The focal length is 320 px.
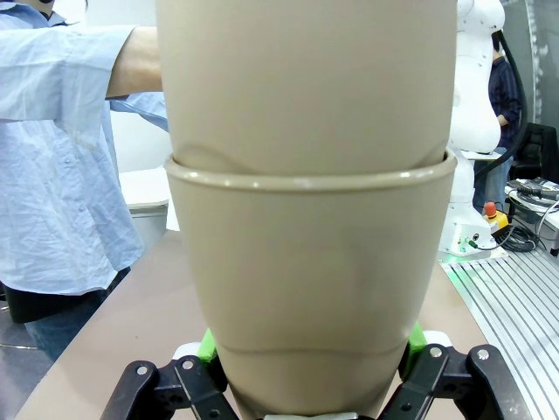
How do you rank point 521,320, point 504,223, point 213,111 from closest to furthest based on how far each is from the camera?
point 213,111 < point 521,320 < point 504,223

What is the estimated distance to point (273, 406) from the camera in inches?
3.48

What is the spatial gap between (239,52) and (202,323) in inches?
17.70

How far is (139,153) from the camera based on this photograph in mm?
2232

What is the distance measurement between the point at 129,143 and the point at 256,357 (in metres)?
2.39

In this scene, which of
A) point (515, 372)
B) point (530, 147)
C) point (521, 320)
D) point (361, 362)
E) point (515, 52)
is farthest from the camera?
point (515, 52)

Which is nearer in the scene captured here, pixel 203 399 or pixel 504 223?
pixel 203 399

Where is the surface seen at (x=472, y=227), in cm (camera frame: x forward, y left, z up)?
(77.9, -54.5, -3.5)

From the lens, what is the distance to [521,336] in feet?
1.53

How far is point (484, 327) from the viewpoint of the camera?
0.52 metres

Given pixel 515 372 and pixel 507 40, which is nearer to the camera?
pixel 515 372

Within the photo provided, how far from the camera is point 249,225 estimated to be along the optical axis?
0.201 feet

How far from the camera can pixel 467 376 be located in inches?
3.06

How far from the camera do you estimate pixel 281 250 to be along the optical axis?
62 millimetres

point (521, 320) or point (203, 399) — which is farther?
point (521, 320)

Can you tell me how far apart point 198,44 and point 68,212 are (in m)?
0.59

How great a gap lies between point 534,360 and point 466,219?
18.06 inches

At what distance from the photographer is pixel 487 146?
643mm

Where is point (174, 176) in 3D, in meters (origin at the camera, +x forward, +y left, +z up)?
(0.066, 0.023, 0.008)

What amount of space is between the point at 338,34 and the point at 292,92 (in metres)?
0.01

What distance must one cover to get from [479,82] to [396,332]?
75.3cm

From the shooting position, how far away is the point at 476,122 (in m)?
0.62

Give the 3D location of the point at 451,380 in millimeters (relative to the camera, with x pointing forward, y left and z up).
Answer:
(79, -54, -51)
